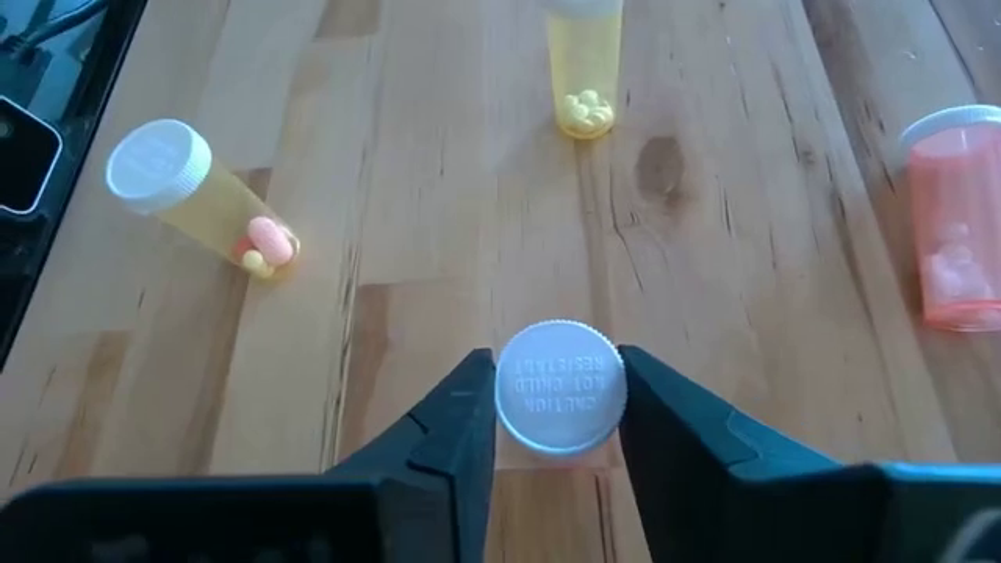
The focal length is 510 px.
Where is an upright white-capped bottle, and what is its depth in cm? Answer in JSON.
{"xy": [560, 388], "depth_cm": 9.6}
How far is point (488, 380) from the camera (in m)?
0.088
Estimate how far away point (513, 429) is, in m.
0.094
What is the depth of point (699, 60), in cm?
20.1
